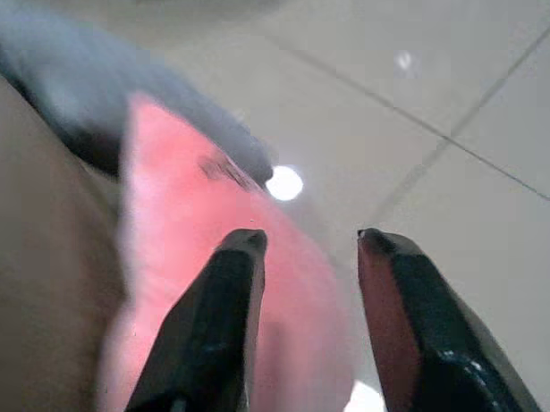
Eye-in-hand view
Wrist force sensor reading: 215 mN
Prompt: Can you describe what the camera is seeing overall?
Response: The view looks down past two dark gripper fingers at a soft pink item with a dark mark near its top, next to a blurry grey item. A brown surface fills the left edge, and a pale, shiny tiled floor with bright reflections covers the right side.

Prompt: Work out which of the pink pillow located at (x=173, y=243) and point (x=388, y=204) is closer to the camera.
Response: the pink pillow located at (x=173, y=243)

Prompt: camera to point (x=375, y=138) distance pls
Response: ~64.1 centimeters

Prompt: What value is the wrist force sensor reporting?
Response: The wrist force sensor is reporting 215 mN.

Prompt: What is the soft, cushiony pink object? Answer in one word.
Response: Pillow

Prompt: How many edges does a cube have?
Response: A cube has 12 edges.

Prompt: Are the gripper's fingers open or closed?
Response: The gripper's fingers are open, with a gap between their tips.

